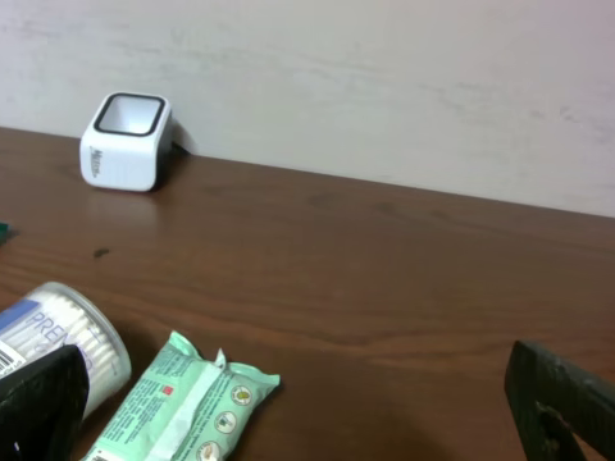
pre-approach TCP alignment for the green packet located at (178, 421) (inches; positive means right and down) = -2.4, 4.8
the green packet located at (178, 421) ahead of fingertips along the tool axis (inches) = 3.6
